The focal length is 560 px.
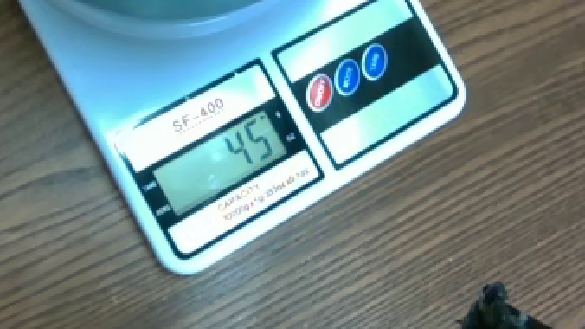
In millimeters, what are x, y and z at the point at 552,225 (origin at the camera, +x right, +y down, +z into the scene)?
(115, 27, 276)

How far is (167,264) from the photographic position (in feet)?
0.70

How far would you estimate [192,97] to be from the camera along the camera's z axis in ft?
0.72

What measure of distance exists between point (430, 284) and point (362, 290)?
30 mm

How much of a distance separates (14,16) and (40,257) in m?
0.10

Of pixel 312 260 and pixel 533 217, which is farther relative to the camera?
pixel 533 217

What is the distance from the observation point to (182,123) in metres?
0.22

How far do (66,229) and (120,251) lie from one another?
0.93 inches

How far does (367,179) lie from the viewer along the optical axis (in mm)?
256

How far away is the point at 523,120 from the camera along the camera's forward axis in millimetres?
282

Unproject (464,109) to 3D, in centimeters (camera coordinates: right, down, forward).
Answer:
(7.8, -2.6, 27.5)

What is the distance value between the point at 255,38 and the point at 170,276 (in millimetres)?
103

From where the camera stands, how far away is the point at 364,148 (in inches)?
9.52

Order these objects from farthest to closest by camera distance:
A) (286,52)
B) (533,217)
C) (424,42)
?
(533,217), (424,42), (286,52)

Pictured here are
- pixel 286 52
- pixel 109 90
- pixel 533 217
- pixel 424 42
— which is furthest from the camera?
pixel 533 217

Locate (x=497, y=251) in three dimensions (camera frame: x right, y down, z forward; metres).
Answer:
(0.088, 0.038, 0.267)

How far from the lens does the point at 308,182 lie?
9.17 inches

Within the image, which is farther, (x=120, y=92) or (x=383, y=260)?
(x=383, y=260)

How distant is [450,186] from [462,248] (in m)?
0.03

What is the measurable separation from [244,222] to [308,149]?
4.0 centimetres

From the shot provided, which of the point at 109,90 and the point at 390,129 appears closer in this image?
the point at 109,90

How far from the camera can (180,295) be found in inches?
8.93

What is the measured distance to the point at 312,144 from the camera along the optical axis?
23.4 centimetres
